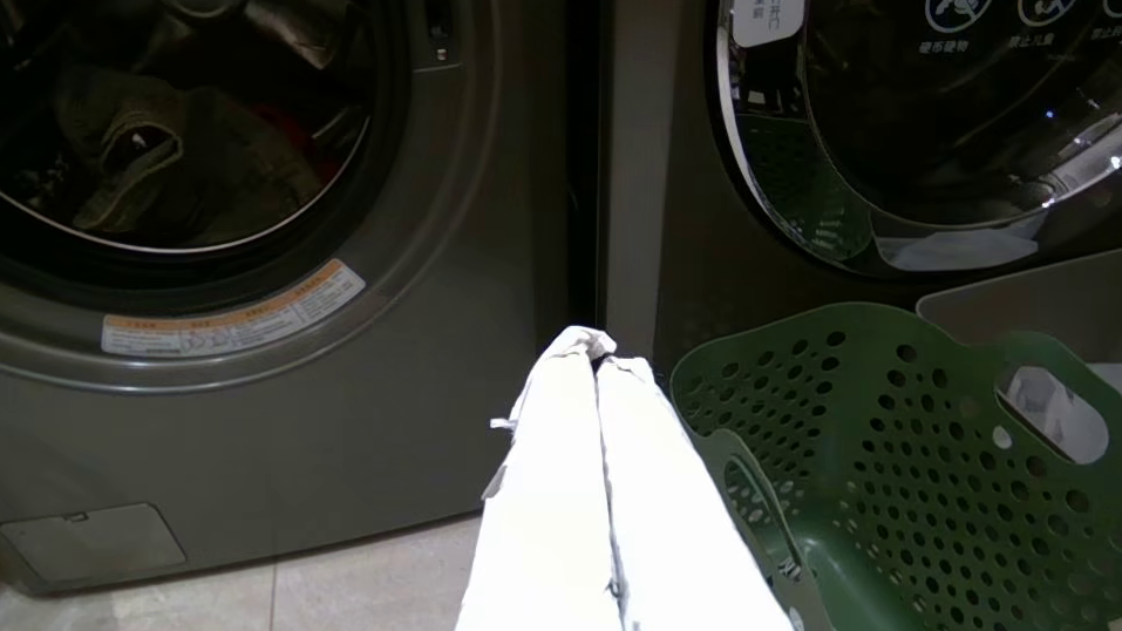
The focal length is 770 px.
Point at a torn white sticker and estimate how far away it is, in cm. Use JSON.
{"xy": [249, 327], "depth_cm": 72.3}
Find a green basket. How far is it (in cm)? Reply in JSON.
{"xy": [999, 591], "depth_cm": 68.3}
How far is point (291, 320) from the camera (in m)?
0.726
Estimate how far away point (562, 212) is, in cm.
71.2
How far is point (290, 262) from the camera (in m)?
0.702
